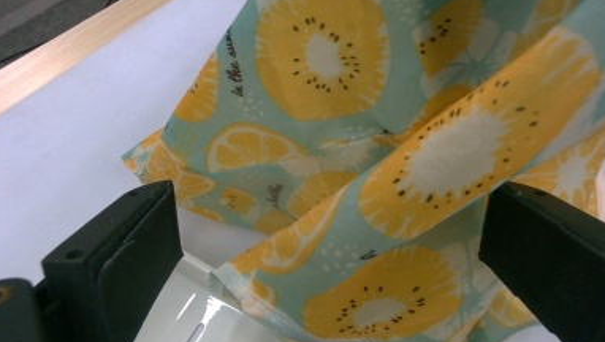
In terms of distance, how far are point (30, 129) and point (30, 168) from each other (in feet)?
0.133

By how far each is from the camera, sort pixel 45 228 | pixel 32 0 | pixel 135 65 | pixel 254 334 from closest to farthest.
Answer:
pixel 254 334
pixel 45 228
pixel 135 65
pixel 32 0

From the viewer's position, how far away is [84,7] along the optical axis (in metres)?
1.345

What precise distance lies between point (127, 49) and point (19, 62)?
0.111 metres

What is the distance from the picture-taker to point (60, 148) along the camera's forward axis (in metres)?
0.271

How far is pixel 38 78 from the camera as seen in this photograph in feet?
1.071

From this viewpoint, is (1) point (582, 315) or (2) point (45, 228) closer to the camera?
(1) point (582, 315)

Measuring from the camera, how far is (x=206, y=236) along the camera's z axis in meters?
0.247

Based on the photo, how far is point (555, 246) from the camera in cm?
7.0

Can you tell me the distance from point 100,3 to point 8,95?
133.8cm

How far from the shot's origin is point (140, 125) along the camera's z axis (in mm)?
294

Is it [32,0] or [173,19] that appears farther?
[32,0]

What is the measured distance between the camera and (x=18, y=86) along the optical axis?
0.319 meters

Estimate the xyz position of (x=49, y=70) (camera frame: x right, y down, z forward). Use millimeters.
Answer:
(-250, -100, 333)

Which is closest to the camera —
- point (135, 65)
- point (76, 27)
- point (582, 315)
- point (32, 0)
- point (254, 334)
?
point (582, 315)

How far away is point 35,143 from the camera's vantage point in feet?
0.888

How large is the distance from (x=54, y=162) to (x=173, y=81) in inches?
4.85

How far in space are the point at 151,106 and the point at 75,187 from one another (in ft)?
0.308

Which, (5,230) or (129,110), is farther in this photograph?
(129,110)

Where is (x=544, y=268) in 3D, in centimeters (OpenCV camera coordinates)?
(5.1, 2.1, 7.3)

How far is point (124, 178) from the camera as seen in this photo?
265 millimetres

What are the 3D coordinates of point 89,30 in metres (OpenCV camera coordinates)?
(-0.234, -0.154, 0.371)
